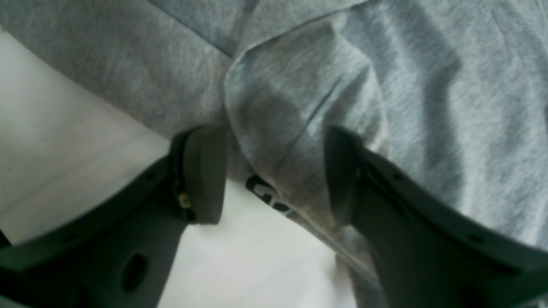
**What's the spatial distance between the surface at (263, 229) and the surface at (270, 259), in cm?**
2.2 cm.

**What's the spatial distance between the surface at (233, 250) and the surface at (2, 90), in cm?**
17.5 cm.

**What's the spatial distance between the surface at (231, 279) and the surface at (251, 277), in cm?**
1.4 cm.

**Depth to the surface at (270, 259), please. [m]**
0.170 m.

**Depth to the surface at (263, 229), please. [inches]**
6.7 in.

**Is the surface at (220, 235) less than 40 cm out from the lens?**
Yes.

